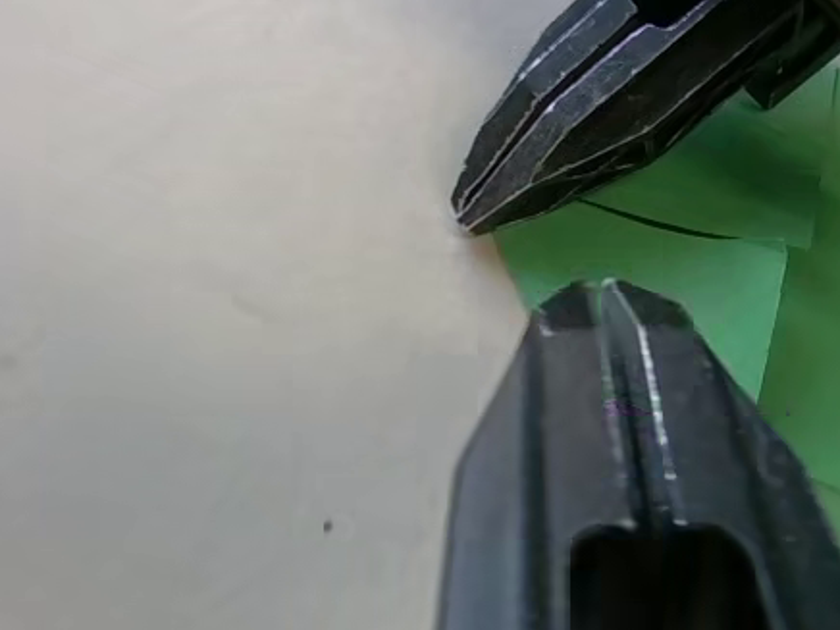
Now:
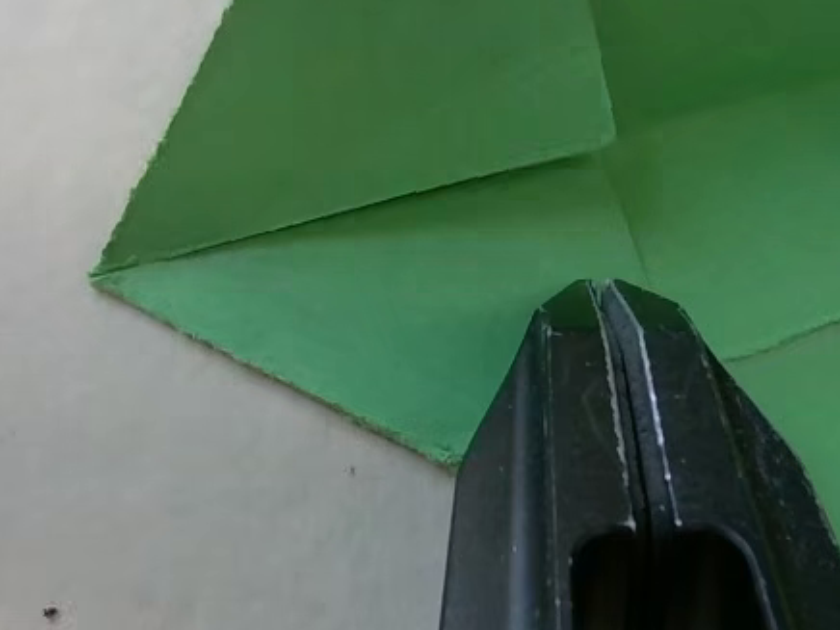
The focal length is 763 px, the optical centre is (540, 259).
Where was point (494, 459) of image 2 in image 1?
on the gripper
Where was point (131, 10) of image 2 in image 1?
[403, 115]
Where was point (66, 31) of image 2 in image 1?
[358, 123]
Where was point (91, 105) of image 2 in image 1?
[373, 177]
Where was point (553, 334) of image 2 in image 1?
on the gripper
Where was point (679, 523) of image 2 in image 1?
on the gripper
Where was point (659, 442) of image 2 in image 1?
on the gripper
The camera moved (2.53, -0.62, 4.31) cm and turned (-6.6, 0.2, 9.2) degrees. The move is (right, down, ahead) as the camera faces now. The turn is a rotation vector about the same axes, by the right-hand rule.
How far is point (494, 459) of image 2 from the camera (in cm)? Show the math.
Same point in image 1: it moves with the camera, so can't triangulate
Depth by eye ≈ 6.7 cm
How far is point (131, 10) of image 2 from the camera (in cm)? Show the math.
Same point in image 1: (403, 115)
Lens distortion: small
With the camera's turn undone = (403, 115) rotated by (6.6, -0.2, -9.2) degrees = (367, 47)
Parallax in x = 367 − 131 = 236 px
Pixels from centre = 367 − 540 = -173 px
Depth = (focal length × move right − pixels from centre × move ahead) / parallax = (763 × 2.53 − (-173) × 4.31) / 236 = (1930.39 − (-745.63)) / 236 = 2676.02 / 236 = 11.3 cm
